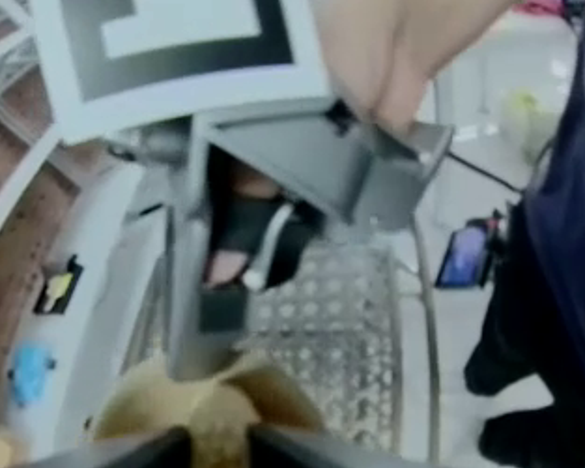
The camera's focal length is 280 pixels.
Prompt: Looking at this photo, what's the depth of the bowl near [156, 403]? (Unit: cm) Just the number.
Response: 12.2

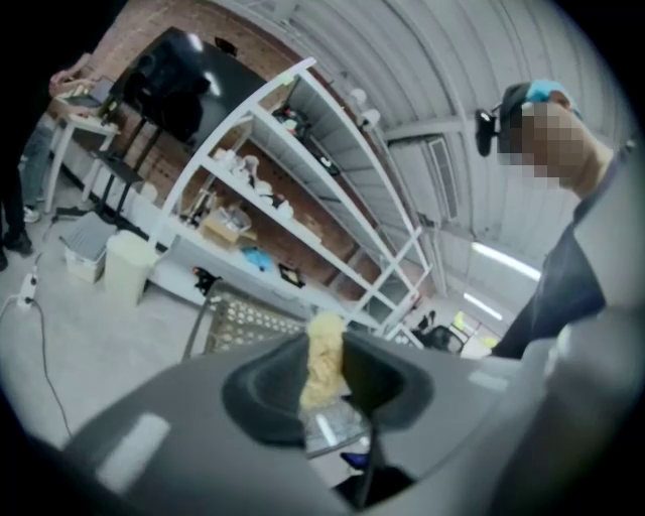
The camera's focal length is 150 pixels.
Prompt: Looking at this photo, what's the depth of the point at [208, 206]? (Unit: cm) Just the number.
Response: 83.1

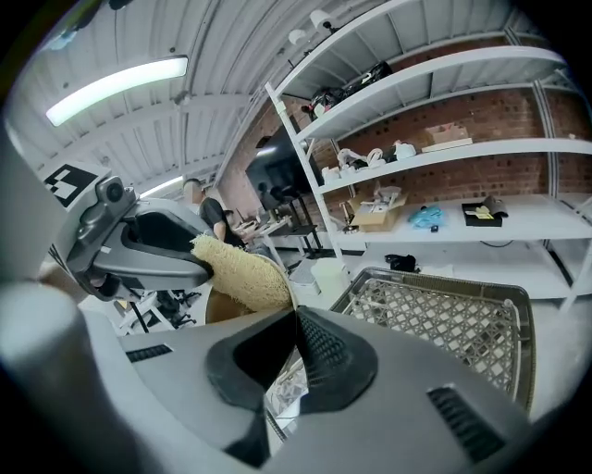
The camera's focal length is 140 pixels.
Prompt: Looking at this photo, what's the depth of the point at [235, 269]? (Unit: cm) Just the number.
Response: 9.8

